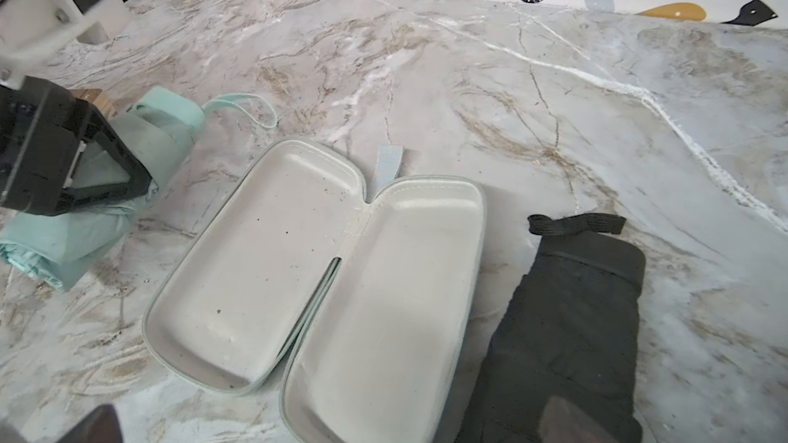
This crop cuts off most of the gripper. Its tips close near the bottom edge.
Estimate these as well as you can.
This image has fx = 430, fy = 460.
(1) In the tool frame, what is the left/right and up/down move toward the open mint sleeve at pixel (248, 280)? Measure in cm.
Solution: 6.1 left, 10.1 down
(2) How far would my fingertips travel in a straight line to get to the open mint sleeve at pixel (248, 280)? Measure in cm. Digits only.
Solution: 21.0
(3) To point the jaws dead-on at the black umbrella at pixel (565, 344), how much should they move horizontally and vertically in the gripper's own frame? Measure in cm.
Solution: 11.0 right, 6.9 down
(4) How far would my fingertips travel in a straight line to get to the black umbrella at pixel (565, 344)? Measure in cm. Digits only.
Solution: 15.8
